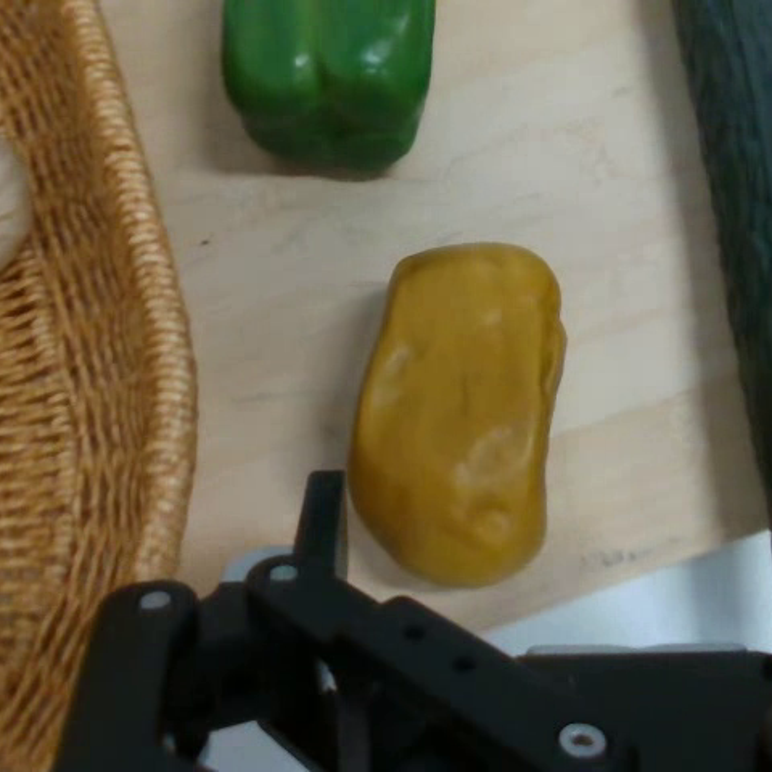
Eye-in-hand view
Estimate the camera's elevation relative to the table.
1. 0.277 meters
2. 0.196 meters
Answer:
1
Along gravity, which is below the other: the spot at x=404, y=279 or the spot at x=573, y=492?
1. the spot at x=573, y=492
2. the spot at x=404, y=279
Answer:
1
